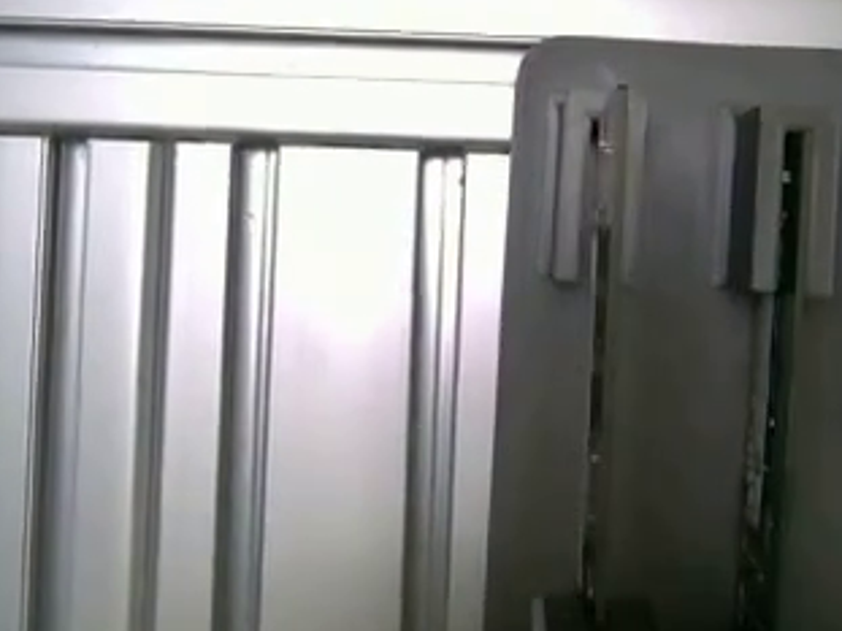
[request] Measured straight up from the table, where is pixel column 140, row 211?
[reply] 0 mm
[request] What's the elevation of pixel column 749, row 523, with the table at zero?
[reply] 19 mm
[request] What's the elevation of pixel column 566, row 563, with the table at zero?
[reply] 16 mm
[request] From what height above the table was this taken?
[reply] 228 mm
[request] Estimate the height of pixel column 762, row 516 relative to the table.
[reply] 26 mm
